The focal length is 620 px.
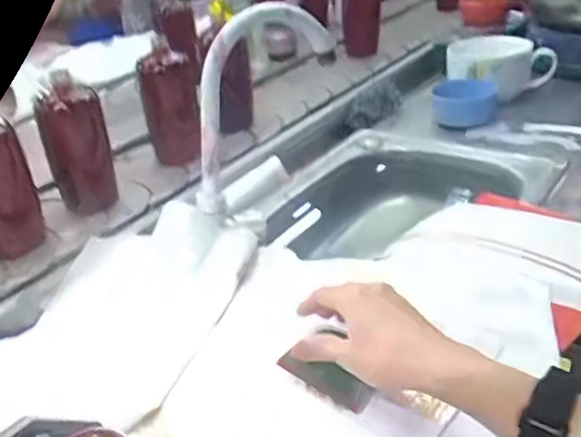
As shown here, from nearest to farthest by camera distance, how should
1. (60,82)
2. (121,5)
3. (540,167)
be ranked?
(60,82) → (540,167) → (121,5)

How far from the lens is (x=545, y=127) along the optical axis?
102.4 cm

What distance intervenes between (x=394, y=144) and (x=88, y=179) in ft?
1.588

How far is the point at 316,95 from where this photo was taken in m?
1.245

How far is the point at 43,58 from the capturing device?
5.140ft

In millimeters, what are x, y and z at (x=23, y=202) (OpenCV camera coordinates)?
(-329, -20, 759)

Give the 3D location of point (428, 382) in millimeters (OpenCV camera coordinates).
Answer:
(95, 112, 422)

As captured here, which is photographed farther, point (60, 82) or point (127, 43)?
point (127, 43)

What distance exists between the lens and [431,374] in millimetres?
421

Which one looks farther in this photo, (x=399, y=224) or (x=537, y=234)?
(x=399, y=224)

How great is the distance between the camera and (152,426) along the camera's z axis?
0.523 metres

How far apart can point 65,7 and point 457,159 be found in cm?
123.1

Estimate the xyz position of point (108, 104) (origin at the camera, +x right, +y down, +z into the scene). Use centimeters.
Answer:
(-37.8, -23.7, 127.9)

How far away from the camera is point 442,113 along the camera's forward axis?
1.179 meters

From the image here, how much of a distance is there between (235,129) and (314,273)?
17.39 inches

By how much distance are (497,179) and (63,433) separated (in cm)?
75.1

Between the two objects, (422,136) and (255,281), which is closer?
(255,281)

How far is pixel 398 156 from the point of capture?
1.010m

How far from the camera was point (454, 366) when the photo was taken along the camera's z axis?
1.363 ft

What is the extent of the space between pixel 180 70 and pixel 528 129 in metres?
0.578

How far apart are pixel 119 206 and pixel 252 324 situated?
0.322m

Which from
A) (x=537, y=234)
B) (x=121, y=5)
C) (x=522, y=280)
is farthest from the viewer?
(x=121, y=5)

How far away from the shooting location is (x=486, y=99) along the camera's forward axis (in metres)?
1.107
